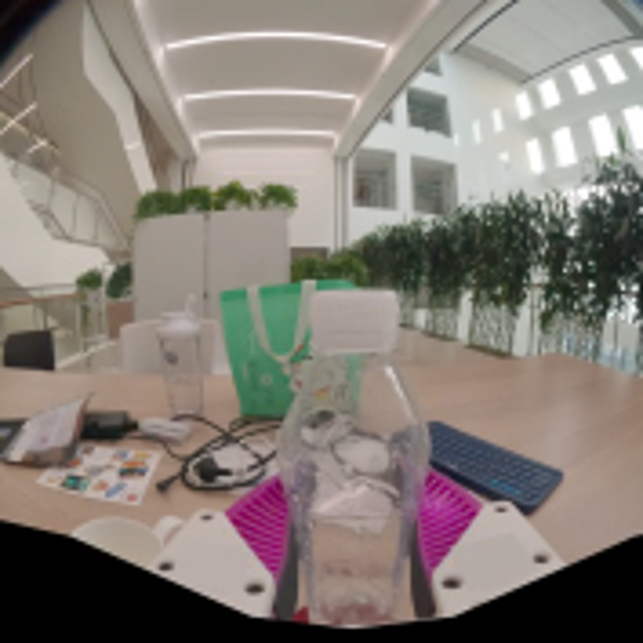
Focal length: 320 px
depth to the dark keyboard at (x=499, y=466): 35.9 centimeters
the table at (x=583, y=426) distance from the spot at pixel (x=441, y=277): 318.3 centimeters
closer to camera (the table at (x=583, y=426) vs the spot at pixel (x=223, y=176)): the table at (x=583, y=426)
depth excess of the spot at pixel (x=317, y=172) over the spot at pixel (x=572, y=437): 790.2 centimeters
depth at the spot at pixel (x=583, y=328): 179.8 centimeters
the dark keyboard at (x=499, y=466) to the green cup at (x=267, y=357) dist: 43.8 centimeters
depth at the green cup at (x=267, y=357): 58.7 centimeters
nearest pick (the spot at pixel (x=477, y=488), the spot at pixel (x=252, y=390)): the spot at pixel (x=477, y=488)
